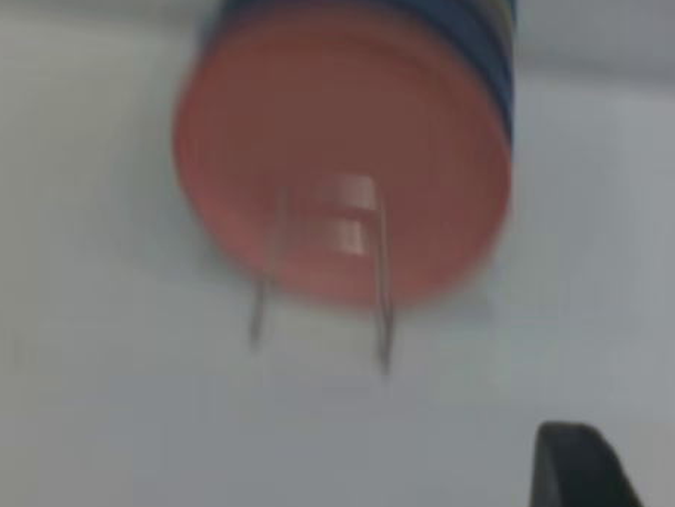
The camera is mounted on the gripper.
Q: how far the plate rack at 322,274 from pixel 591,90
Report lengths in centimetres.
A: 32.2 centimetres
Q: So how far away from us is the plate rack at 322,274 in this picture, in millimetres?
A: 581 millimetres
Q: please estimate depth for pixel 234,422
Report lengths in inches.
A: 20.9 inches
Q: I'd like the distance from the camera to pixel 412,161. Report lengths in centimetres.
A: 53.7 centimetres
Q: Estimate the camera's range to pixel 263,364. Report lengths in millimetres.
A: 559 millimetres
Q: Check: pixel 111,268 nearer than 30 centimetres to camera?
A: no
